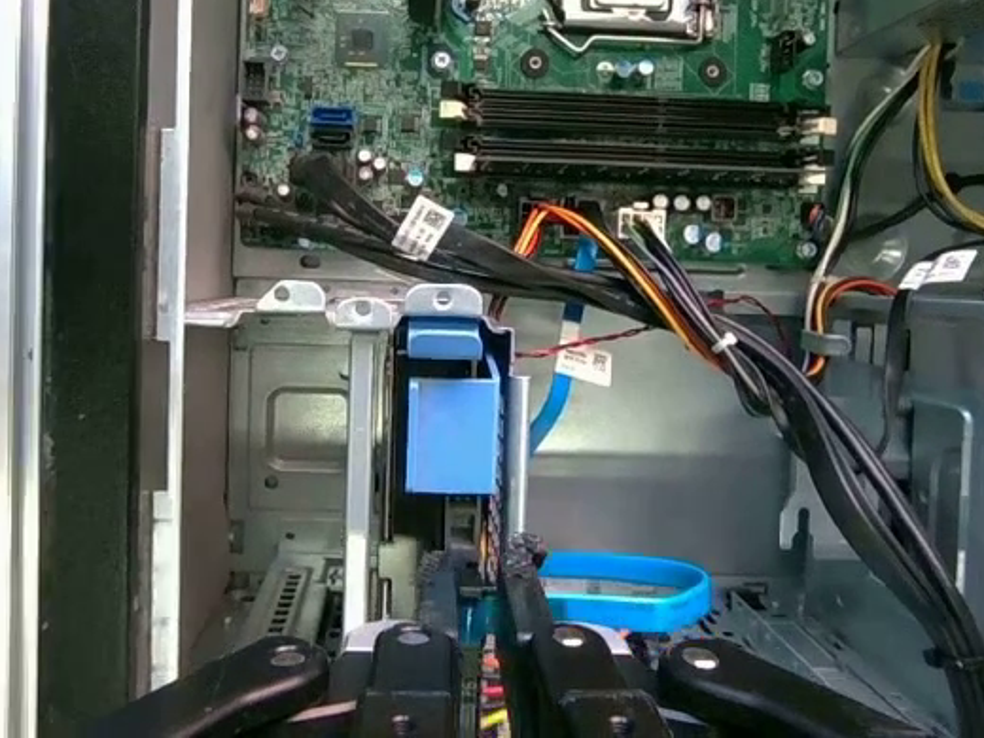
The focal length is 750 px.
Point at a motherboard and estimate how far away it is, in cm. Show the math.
Location: (504, 19)
Edge pixels: (245, 49), (827, 49)
Size in pixels = 827 − 245 = 582 px
True size ≈ 24.3 cm
Depth = focal length × true size / size in pixels = 750 × 24.3 / 582 = 31.3 cm
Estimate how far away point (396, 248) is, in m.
0.246
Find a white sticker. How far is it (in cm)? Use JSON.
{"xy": [421, 231], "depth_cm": 23.9}
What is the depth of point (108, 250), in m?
0.149
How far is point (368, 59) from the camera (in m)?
0.304
